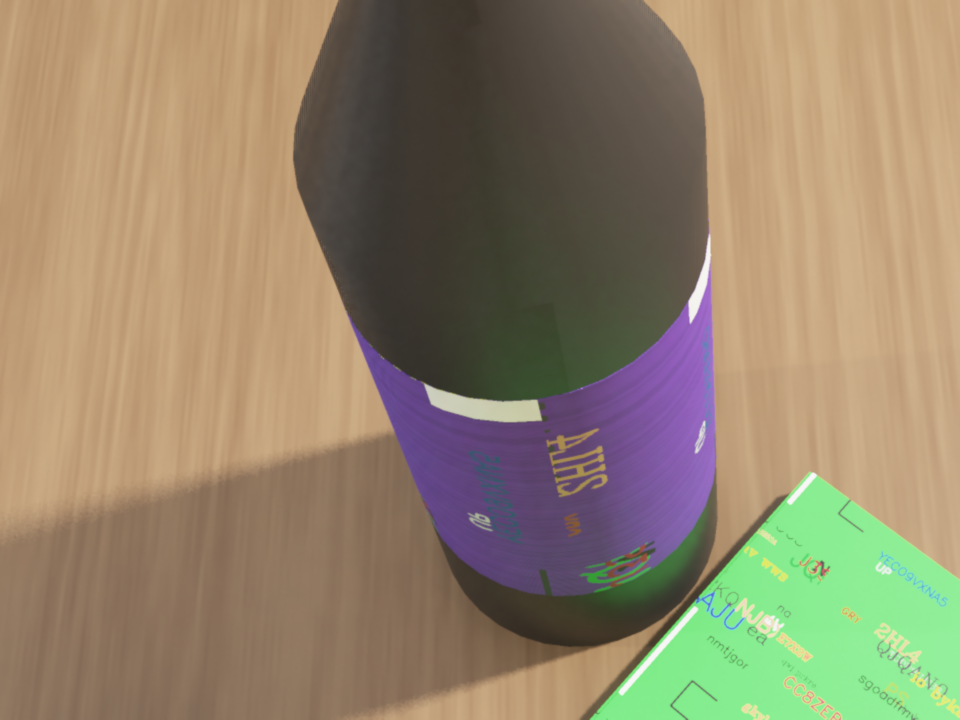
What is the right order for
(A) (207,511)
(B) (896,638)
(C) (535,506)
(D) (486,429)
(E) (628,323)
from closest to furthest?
(E) (628,323)
(D) (486,429)
(C) (535,506)
(B) (896,638)
(A) (207,511)

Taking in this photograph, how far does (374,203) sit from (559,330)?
4.1 centimetres

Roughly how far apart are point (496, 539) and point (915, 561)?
119 mm

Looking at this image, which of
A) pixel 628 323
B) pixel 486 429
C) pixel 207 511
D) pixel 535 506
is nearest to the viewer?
pixel 628 323

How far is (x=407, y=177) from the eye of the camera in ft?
0.983

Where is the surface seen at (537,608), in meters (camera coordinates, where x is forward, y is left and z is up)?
(0.454, -0.014, -0.062)

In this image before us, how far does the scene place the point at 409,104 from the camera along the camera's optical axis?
29.0 centimetres

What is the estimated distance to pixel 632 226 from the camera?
1.021 feet

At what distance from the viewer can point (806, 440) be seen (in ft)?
1.627

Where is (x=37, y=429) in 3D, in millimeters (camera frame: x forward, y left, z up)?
(528, 129, -20)

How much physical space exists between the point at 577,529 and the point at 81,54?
276mm

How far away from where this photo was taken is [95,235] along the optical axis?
557 millimetres

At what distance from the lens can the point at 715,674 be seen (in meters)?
0.457

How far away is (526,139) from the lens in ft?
0.959

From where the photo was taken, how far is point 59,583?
505 mm

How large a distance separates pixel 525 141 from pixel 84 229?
29.6cm

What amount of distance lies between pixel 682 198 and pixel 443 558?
200 mm

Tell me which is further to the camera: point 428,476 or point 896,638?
point 896,638

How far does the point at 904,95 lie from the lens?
54.3 cm

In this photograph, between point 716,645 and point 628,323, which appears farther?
point 716,645

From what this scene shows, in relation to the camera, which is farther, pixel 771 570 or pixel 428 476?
pixel 771 570

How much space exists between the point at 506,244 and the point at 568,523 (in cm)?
11.2

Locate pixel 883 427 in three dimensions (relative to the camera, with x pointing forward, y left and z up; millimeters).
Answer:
(495, -110, -18)
